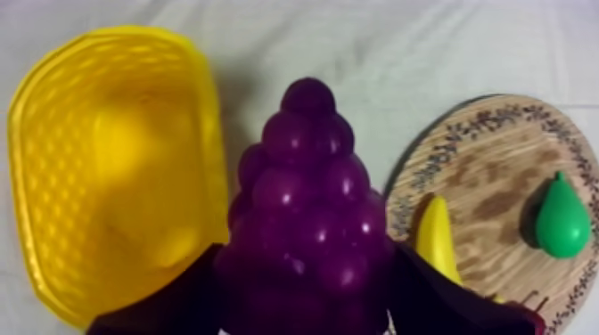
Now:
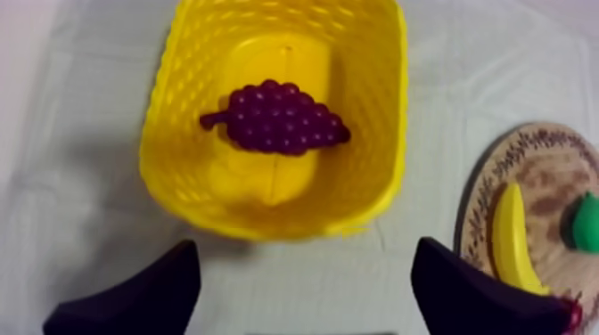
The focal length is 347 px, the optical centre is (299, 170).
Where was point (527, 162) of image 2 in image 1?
[462, 158]
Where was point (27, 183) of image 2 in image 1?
out of view
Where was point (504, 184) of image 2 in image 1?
[428, 195]
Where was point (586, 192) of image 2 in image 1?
[556, 173]
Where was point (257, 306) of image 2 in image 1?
out of view
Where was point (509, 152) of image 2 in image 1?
[432, 155]
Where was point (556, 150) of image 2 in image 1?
[506, 130]
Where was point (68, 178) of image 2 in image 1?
[18, 264]
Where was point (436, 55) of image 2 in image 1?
[321, 48]
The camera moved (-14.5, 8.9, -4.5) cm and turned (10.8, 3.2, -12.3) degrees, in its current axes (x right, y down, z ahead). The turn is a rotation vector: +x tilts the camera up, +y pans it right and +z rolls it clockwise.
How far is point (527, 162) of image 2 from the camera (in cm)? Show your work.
Match in image 1: (462, 158)
Lens distortion: too large to triangulate
Estimated depth ≈ 35.4 cm
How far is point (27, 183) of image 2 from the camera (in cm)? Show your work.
Match in image 1: out of view, so can't triangulate
Estimated depth ≈ 32.5 cm
